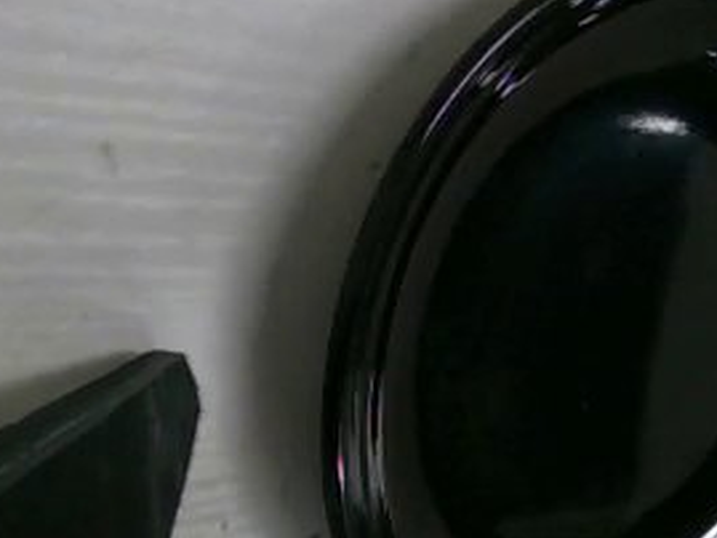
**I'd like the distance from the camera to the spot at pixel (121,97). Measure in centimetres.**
14.0 centimetres

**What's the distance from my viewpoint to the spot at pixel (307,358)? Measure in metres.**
0.164 metres

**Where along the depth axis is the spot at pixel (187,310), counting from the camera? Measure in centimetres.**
15.2 centimetres

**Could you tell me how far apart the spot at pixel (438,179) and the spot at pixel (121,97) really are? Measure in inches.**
1.8 inches

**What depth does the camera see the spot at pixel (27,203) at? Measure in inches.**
5.4 inches

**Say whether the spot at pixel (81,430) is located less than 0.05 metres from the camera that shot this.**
no

